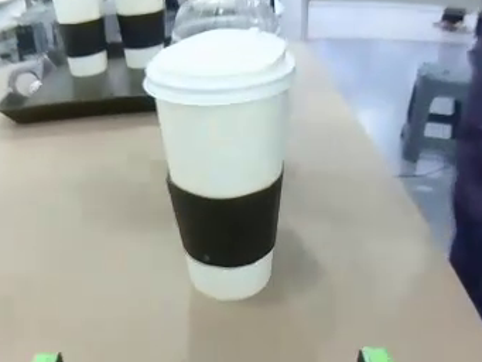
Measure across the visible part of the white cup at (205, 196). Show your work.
Physical size ≈ 17.6 cm
Edges: (196, 286), (224, 30)
Size in pixels = √((224 − 196)² + (286 − 30)²) = 258 px
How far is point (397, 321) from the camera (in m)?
0.33
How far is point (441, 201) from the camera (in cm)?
199.0
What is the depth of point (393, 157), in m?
2.32
